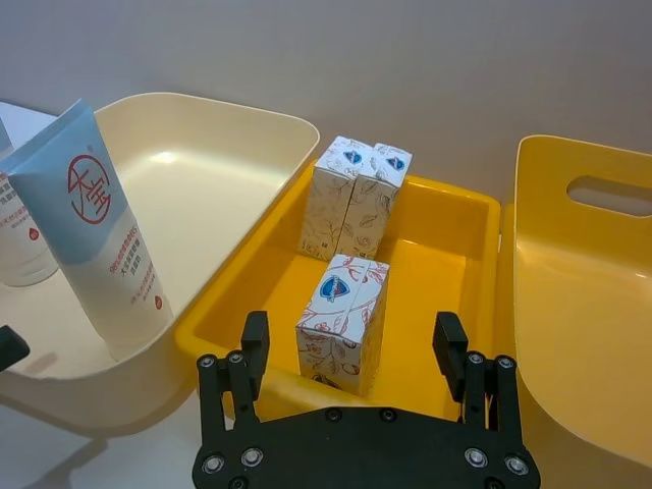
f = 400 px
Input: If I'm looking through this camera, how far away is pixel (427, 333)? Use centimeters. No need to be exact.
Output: 33 centimeters.
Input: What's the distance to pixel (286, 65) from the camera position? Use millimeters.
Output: 415 millimeters.
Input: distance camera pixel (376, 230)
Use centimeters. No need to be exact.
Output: 34 centimeters.
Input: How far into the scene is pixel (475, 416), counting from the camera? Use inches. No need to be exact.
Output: 5 inches.
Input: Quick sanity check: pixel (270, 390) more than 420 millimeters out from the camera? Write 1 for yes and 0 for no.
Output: 0
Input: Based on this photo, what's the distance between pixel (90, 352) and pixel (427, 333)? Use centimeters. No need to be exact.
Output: 26 centimeters.
